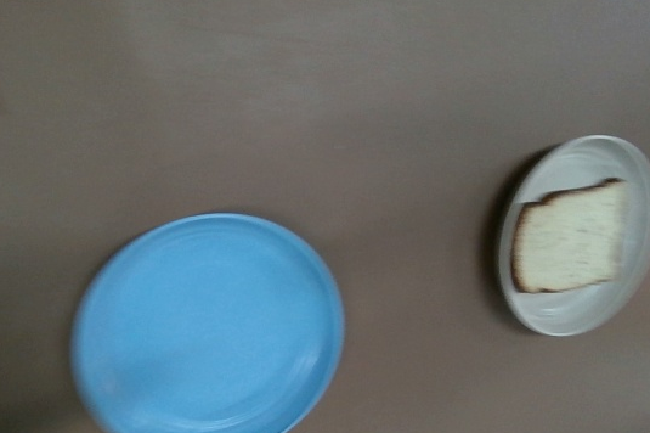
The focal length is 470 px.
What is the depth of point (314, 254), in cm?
36.8
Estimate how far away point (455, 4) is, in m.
0.38
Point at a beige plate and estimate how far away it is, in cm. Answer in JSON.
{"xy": [619, 301], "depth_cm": 49.6}
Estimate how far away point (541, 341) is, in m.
0.50
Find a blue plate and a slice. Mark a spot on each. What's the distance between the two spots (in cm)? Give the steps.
Blue plate: at (208, 336), depth ≈ 37.0 cm
Slice: at (570, 235), depth ≈ 45.8 cm
Difference in the image plane ≈ 34.9 cm
Depth difference = 45.8 − 37.0 = 8.8 cm
Distance = √(difference in the image plane² + depth difference²) = √(34.9² + 8.8²) = 36.0 cm
